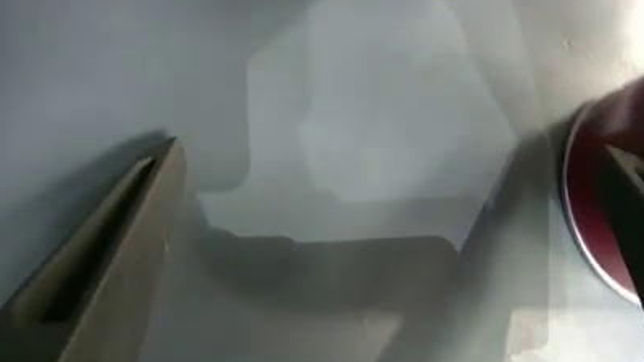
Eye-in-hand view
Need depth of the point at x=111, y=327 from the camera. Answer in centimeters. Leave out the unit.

9.0

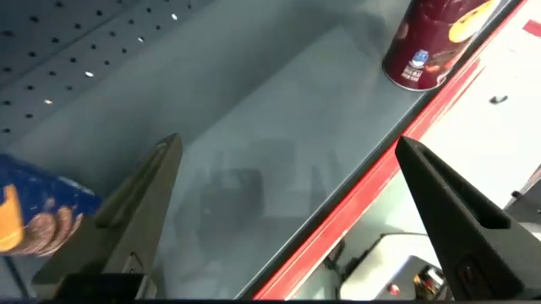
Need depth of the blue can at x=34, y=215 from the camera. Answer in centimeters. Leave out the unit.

18.0

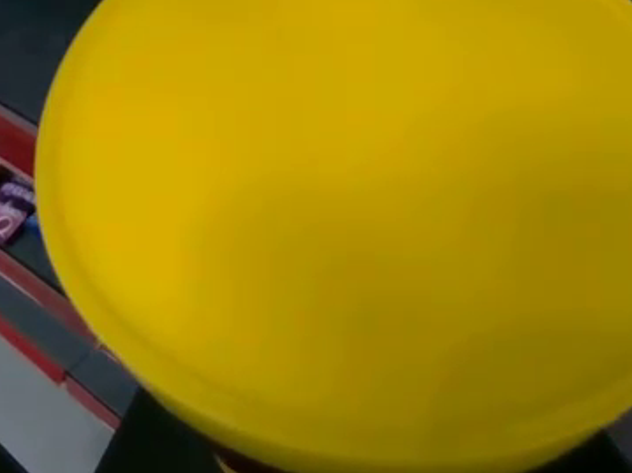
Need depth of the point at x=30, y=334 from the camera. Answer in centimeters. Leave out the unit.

121.6

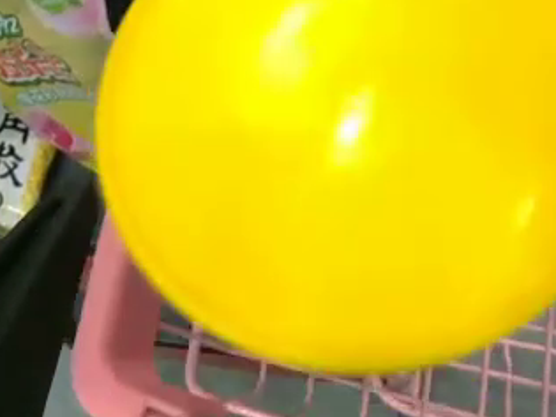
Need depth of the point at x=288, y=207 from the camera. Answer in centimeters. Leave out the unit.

6.7

